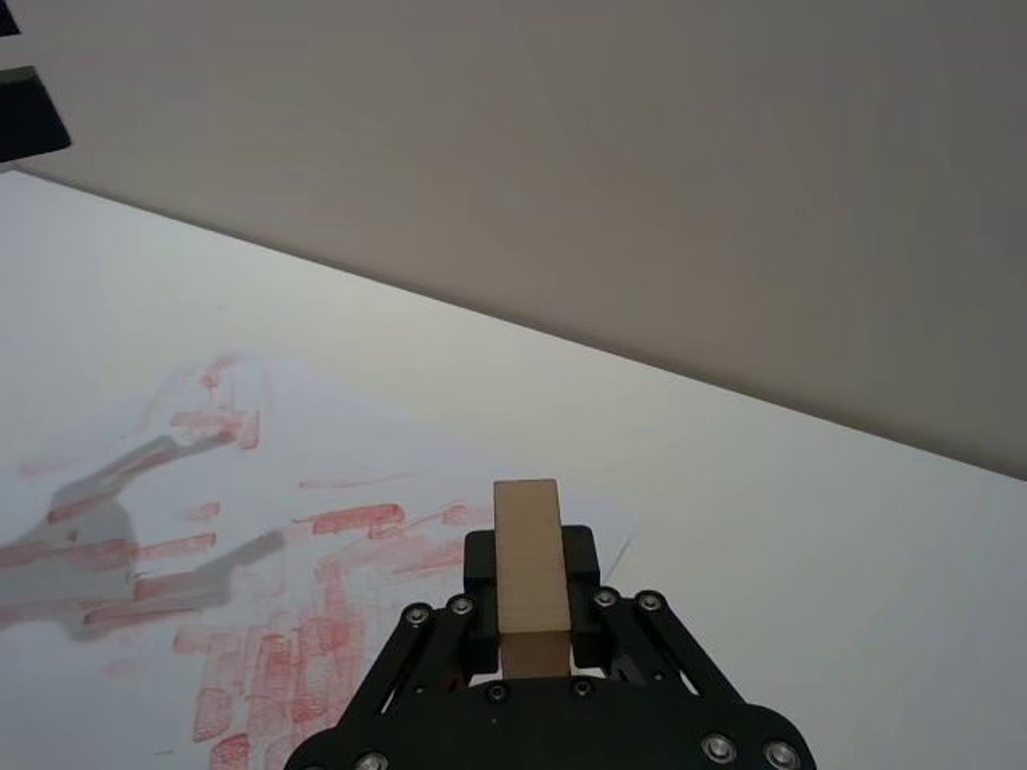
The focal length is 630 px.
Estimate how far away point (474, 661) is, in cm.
14.2
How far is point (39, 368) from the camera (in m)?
0.378
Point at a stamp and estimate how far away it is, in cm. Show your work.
Position in the image: (528, 568)
Edge pixels: (496, 579), (568, 577)
Size in pixels = √((568 − 496)² + (579 − 577)²) = 72 px
True size ≈ 1.7 cm
Depth = focal length × true size ÷ size in pixels = 630 × 1.7 ÷ 72 = 14.9 cm
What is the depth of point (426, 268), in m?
0.463
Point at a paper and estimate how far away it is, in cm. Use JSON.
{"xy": [243, 547], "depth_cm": 27.5}
